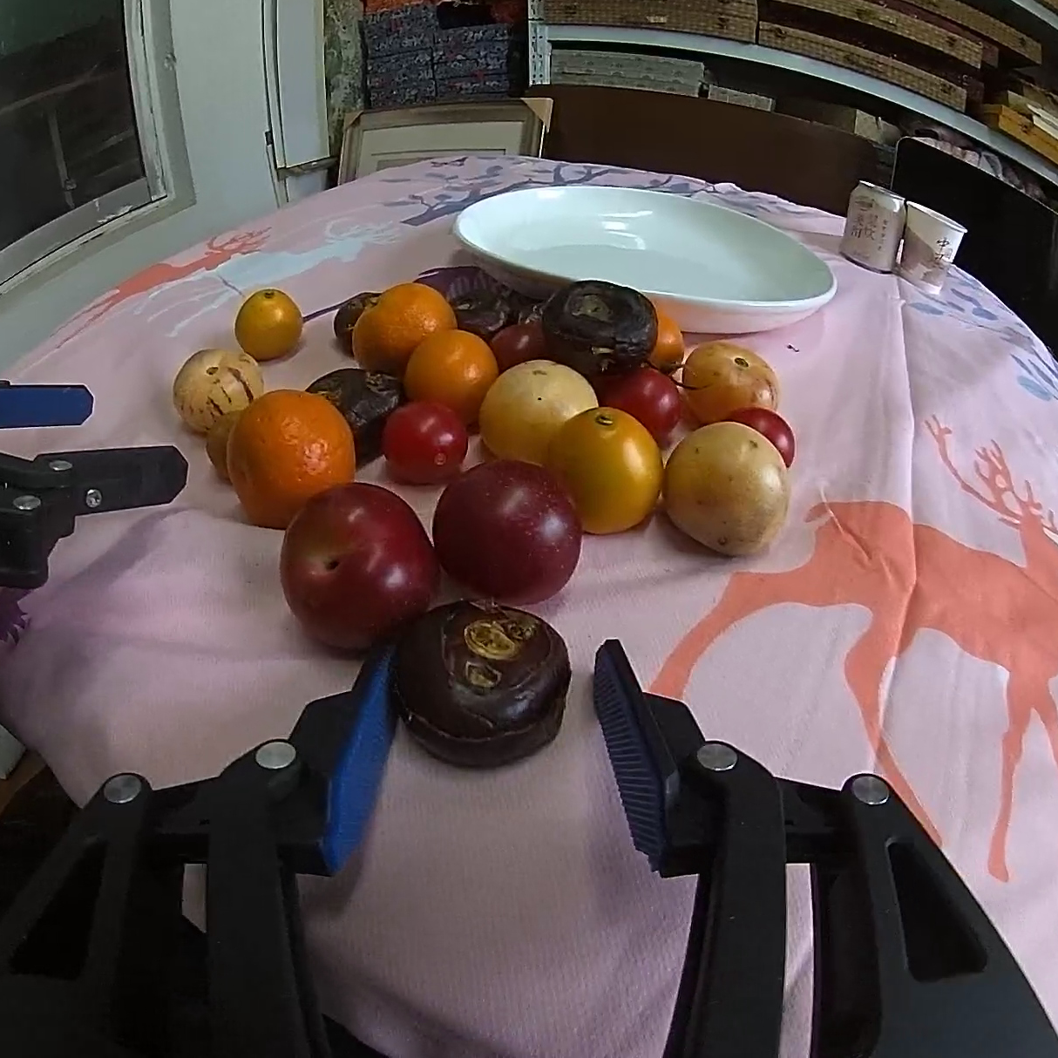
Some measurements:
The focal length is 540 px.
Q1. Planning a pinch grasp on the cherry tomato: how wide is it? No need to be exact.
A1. around 3 cm

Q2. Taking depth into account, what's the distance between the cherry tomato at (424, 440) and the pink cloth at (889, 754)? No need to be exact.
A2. around 17 cm

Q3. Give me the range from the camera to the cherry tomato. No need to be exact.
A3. around 17 cm

